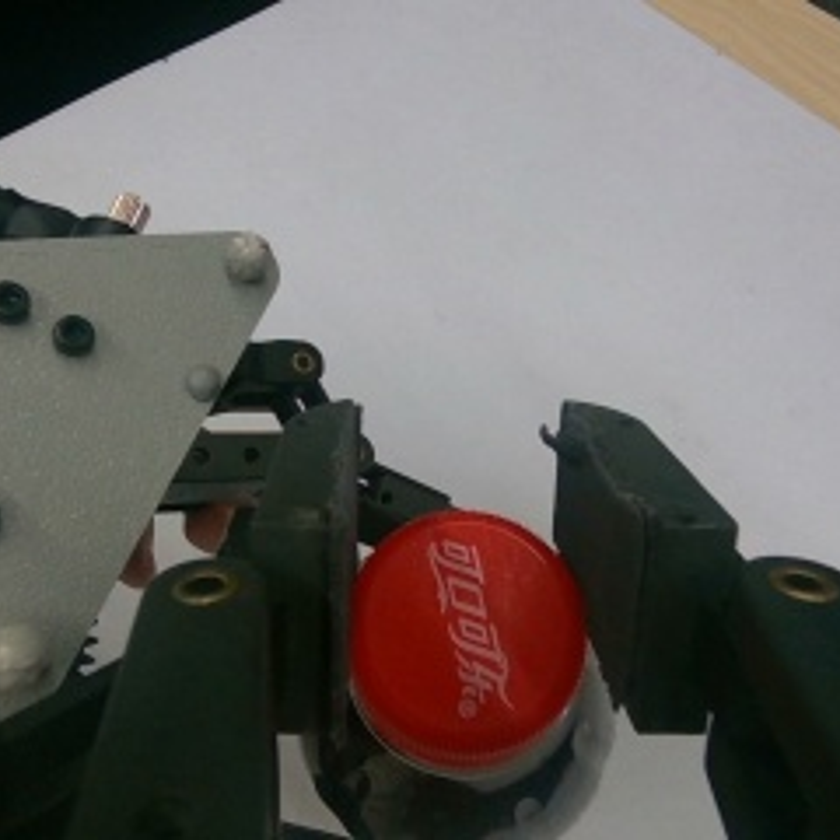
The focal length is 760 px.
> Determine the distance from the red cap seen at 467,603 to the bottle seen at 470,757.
1.8 cm
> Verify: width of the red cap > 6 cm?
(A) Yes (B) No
B
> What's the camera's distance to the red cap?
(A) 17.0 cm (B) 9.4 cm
B
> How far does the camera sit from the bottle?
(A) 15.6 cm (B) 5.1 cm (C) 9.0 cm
C
